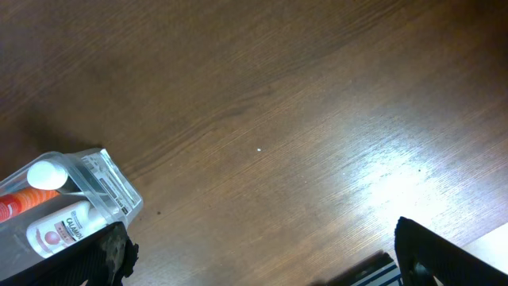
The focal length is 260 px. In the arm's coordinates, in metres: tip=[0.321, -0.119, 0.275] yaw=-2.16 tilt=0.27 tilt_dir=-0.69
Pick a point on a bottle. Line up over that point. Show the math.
Bottle: pixel (55, 231)
Going straight down, the gripper lands at: (247, 134)
Gap right in the image: about -0.270 m
Gap up in the image: about -0.134 m
Image right, in the arm's axes = (cos(yaw), sin(yaw)) = (cos(-2.16), sin(-2.16)) = (-0.556, -0.831)
Image up, in the arm's axes = (-sin(yaw), cos(yaw)) = (0.831, -0.556)
Move = gap right * image right + gap up * image up = -0.270 * (-0.556, -0.831) + (-0.134) * (0.831, -0.556) = (0.039, 0.299) m
Goal = tip + move = (0.321, -0.119) + (0.039, 0.299) = (0.360, 0.180) m
Distance to move = sqrt(0.039^2 + 0.299^2) = 0.302 m
Already lined up (within 0.02 m)? 0.302 >= 0.02, so no
